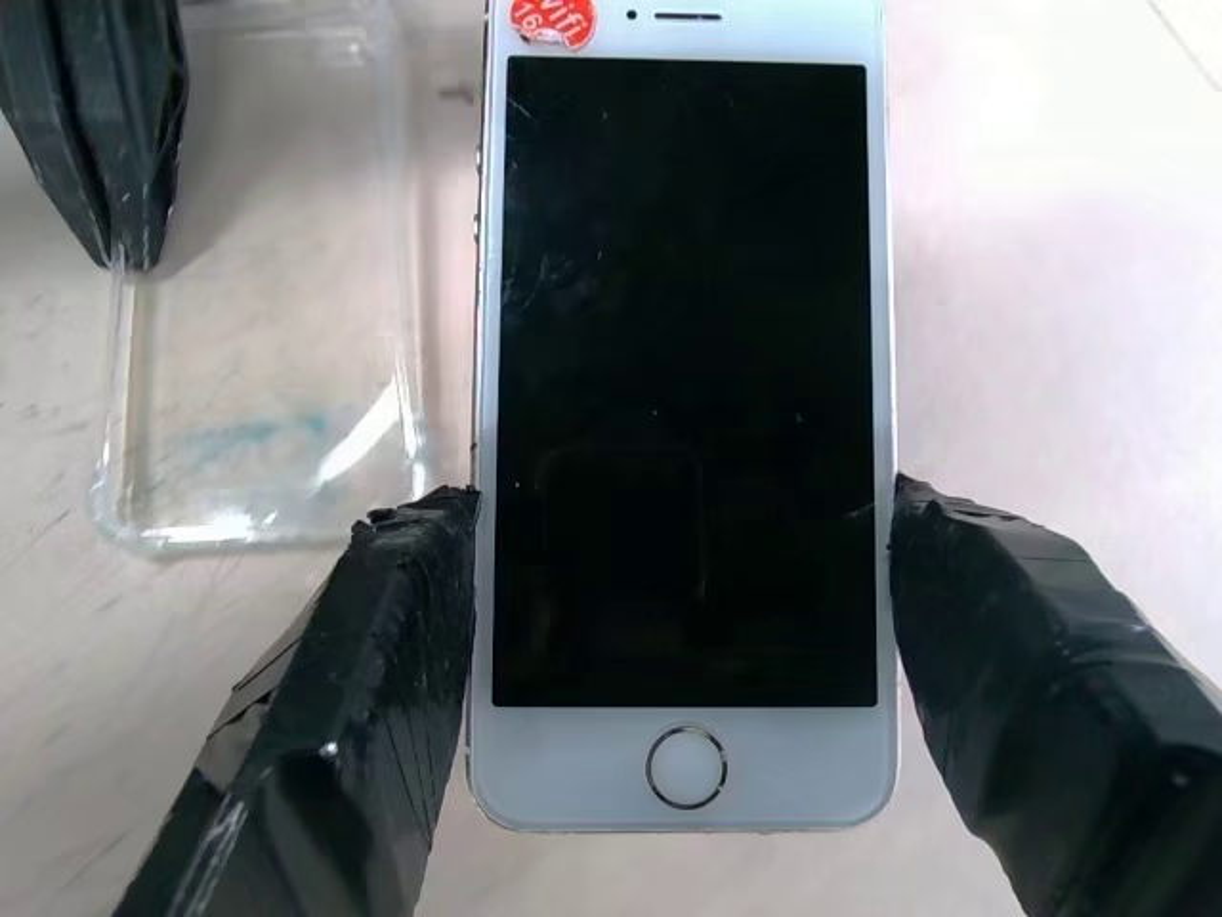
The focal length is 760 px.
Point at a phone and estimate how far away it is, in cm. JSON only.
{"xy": [684, 384], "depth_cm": 9.6}
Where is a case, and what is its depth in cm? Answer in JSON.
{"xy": [268, 363], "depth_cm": 15.0}
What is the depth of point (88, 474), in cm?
13.9
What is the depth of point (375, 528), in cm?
8.0
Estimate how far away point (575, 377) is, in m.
0.096
